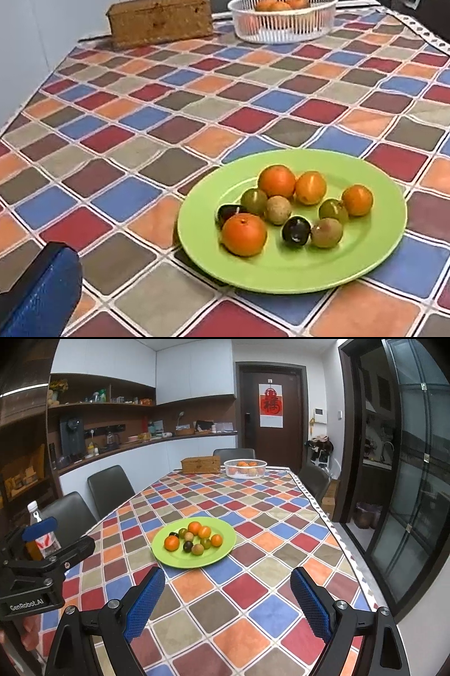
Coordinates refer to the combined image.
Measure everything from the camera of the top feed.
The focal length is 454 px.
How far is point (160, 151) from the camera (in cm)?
59.8
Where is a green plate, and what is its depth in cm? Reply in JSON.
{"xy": [346, 265], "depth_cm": 36.1}
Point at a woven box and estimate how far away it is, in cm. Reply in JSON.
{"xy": [160, 17], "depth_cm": 105.9}
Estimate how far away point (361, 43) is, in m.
0.95
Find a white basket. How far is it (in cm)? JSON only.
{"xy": [283, 15], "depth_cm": 98.3}
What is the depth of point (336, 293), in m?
0.35
